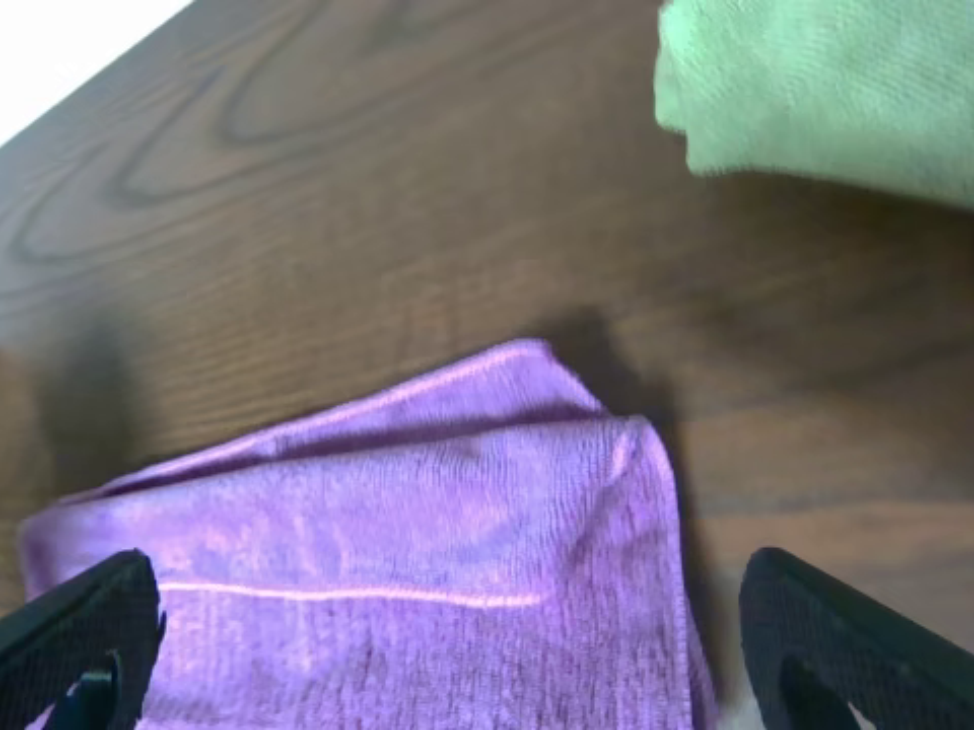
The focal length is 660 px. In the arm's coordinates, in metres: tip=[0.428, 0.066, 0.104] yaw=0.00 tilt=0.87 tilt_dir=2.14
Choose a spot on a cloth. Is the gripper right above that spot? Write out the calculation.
Cloth: pixel (412, 548)
Going straight down, the gripper lands at: (647, 574)
Error right in the picture ~ -0.074 m
Error up in the picture ~ 0.006 m
Picture right, in the arm's axes = (cos(yaw), sin(yaw)) = (cos(0.00), sin(0.00)) = (1.000, 0.000)
Picture up, in the arm's axes = (-sin(yaw), cos(yaw)) = (0.000, 1.000)
Move = error right * picture right + error up * picture up = -0.074 * (1.000, 0.000) + 0.006 * (0.000, 1.000) = (-0.074, 0.006) m
Target = tip + move = (0.428, 0.066) + (-0.074, 0.006) = (0.354, 0.072) m
Length of the move = sqrt((-0.074)**2 + 0.006**2) = 0.074 m
Lined up (within 0.02 m)? 0.074 >= 0.02, so no
